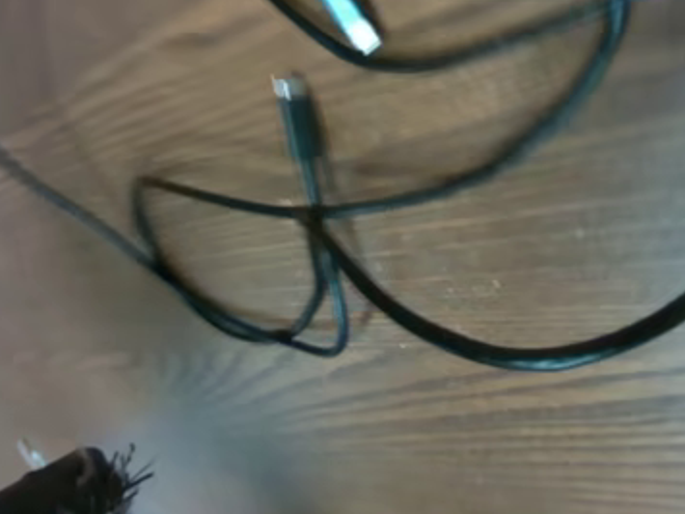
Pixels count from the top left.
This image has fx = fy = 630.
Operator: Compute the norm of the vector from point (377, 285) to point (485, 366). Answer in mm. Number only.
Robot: 57
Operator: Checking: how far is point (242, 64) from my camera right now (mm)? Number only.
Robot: 246
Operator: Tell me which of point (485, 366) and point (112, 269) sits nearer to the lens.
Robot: point (485, 366)
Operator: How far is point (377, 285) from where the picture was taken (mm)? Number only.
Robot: 268
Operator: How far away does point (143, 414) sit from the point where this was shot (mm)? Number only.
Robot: 533
